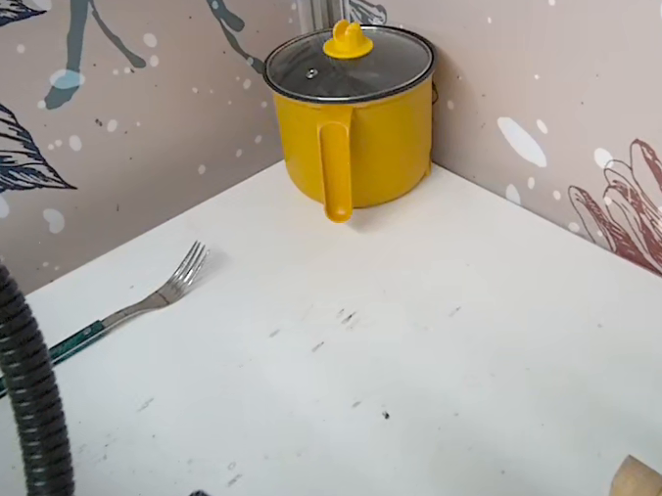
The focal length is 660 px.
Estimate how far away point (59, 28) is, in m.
0.599
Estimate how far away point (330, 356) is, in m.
0.517
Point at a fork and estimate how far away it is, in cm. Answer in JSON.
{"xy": [187, 270], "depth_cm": 58.9}
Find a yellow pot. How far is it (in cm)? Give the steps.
Pixel: (351, 79)
Edges: (281, 136), (432, 100)
Size in pixels = √((432 - 281)² + (136 - 100)²) = 155 px
Physical size ≈ 14.9 cm
Depth = focal length · physical size / size in pixels = 660 · 14.9 / 155 = 63.4 cm
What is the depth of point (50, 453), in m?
0.145
